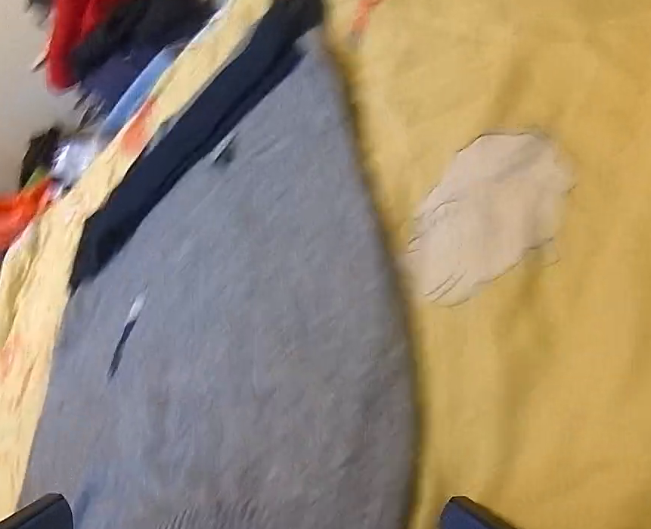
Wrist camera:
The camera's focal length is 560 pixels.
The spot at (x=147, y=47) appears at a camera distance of 1.698 m.
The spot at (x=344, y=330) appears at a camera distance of 0.209 m.
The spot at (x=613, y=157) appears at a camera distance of 0.156 m.
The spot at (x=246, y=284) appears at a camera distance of 0.285 m.
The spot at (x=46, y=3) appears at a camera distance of 1.789 m.
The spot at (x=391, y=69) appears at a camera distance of 0.288 m.
